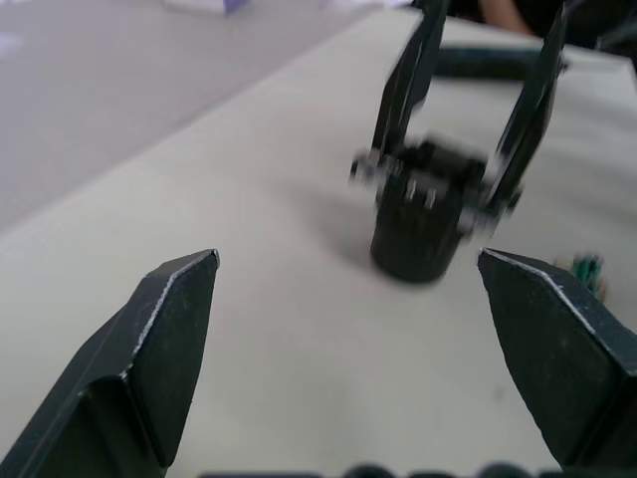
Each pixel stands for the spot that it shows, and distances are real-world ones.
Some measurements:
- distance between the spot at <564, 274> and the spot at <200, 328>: 0.08 m
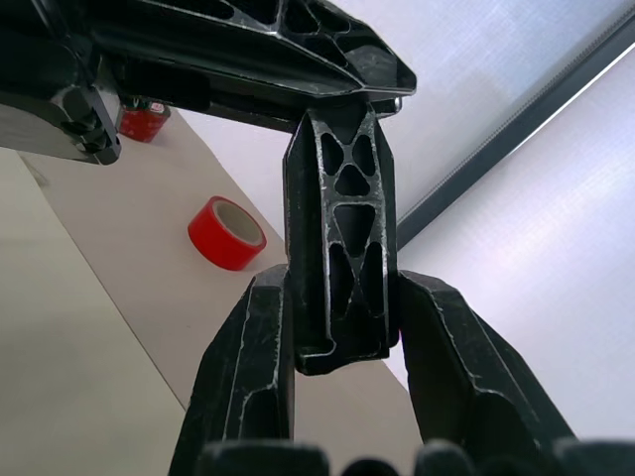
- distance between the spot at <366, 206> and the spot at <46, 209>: 0.35 m
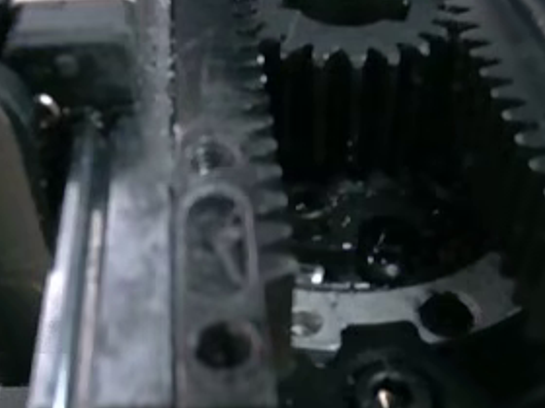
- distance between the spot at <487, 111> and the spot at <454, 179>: 0.01 m
